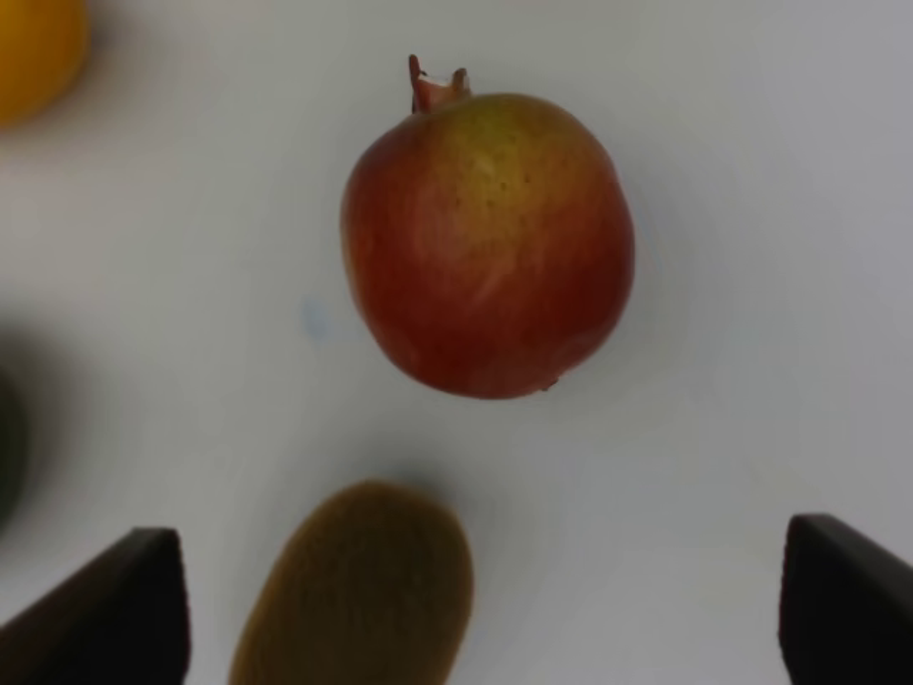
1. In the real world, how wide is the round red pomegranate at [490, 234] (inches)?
That'd be about 3.1 in.
